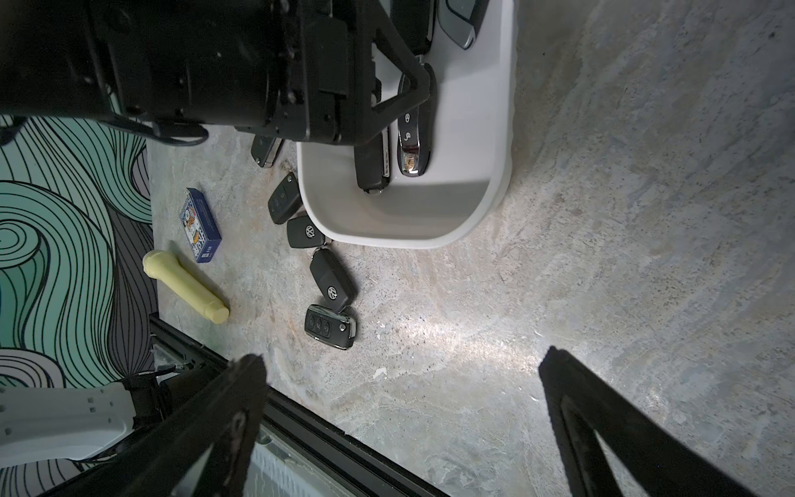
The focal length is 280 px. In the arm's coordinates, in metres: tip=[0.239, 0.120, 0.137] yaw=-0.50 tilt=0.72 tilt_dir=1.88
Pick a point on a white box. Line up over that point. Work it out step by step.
White box: pixel (504, 129)
Spot straight below the gripper: (499, 320)
Gap right in the image: about 0.016 m
Gap up in the image: about 0.109 m
Image right, in the arm's axes = (cos(yaw), sin(yaw)) = (cos(-0.50), sin(-0.50)) = (0.878, -0.479)
Image up, in the arm's axes = (-sin(yaw), cos(yaw)) = (0.479, 0.878)
Move = gap right * image right + gap up * image up = 0.016 * (0.878, -0.479) + 0.109 * (0.479, 0.878) = (0.066, 0.088) m
Goal = tip + move = (0.239, 0.120) + (0.066, 0.088) = (0.305, 0.208) m
Length of the move = sqrt(0.066^2 + 0.088^2) = 0.110 m
Lined up already (within 0.02 m)? 0.110 >= 0.02, so no
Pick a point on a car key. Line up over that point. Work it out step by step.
Car key: pixel (410, 141)
Spot straight below the gripper: (499, 320)
Gap right in the image: about -0.066 m
Gap up in the image: about 0.131 m
Image right, in the arm's axes = (cos(yaw), sin(yaw)) = (cos(-0.50), sin(-0.50)) = (0.878, -0.479)
Image up, in the arm's axes = (-sin(yaw), cos(yaw)) = (0.479, 0.878)
Move = gap right * image right + gap up * image up = -0.066 * (0.878, -0.479) + 0.131 * (0.479, 0.878) = (0.005, 0.147) m
Goal = tip + move = (0.239, 0.120) + (0.005, 0.147) = (0.244, 0.267) m
Length of the move = sqrt(0.005^2 + 0.147^2) = 0.147 m
Lined up already (within 0.02 m)? 0.147 >= 0.02, so no
